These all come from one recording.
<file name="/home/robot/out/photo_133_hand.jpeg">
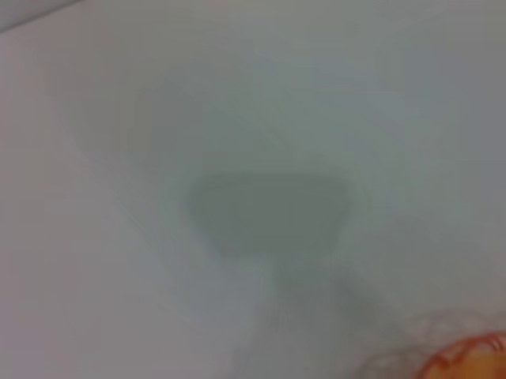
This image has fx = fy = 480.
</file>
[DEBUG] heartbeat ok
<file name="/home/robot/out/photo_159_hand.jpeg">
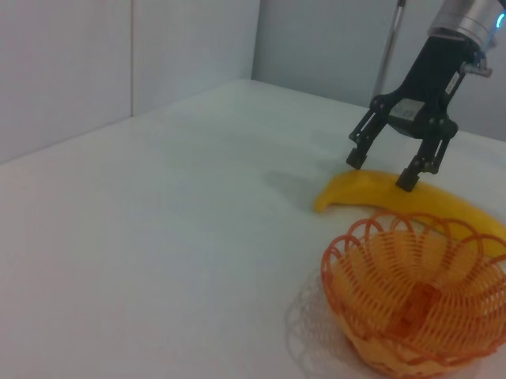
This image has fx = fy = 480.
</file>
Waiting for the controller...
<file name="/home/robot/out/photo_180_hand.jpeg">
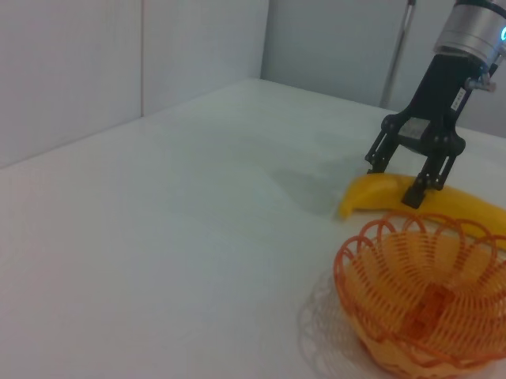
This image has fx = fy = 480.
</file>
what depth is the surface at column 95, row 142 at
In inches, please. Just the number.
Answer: 24.4
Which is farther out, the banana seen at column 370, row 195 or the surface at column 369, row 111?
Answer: surface at column 369, row 111
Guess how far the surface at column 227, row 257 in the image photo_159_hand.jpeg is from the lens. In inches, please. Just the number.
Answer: 16.9
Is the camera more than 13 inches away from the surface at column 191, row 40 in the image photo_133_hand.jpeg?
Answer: Yes
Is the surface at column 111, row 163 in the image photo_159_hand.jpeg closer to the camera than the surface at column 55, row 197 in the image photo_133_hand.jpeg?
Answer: No
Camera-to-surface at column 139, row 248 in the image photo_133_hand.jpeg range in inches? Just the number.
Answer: 12.4
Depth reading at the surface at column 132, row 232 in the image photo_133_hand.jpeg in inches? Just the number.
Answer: 12.6
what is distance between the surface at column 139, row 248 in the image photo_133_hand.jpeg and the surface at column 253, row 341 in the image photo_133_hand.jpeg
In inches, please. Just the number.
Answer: 3.7
